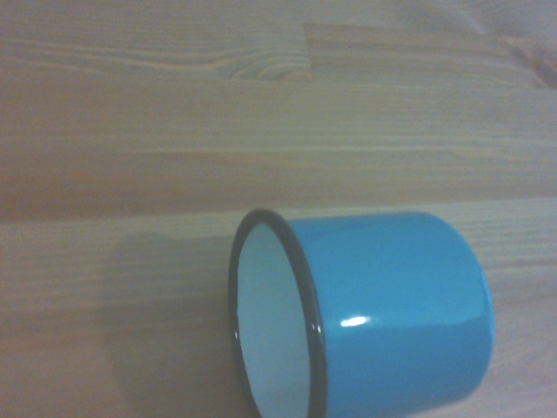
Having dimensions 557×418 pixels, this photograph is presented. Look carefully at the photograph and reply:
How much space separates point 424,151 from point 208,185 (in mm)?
134

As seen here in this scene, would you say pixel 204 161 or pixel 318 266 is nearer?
pixel 318 266

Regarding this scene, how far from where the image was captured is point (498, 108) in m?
0.345

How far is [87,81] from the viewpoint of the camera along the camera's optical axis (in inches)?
11.10

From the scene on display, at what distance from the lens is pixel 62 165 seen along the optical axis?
10.24 inches

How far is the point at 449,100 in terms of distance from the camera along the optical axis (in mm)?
338

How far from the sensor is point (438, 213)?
11.90 inches

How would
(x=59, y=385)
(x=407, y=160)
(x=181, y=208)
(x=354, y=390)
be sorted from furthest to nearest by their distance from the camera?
(x=407, y=160), (x=181, y=208), (x=59, y=385), (x=354, y=390)

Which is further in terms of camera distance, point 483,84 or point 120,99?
point 483,84

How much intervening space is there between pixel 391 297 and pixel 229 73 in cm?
18.2

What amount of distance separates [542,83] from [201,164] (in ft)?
0.811

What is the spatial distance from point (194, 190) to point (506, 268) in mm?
179

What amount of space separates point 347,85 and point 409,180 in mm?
70

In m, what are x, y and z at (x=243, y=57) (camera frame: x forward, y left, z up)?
(0.313, 0.019, 0.094)

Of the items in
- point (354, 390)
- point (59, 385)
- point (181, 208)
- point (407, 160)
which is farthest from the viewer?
point (407, 160)

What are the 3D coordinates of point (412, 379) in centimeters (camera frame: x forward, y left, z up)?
(17.9, -4.6, -5.5)

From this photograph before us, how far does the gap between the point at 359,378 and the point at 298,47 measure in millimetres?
221

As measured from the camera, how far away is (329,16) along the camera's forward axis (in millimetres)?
341

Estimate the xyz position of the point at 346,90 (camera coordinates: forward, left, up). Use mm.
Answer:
(322, -43, 76)

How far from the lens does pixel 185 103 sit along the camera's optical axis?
29.1 centimetres

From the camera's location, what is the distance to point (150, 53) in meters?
0.298

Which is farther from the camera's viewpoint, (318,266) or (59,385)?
(59,385)

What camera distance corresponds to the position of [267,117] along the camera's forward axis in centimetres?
30.0
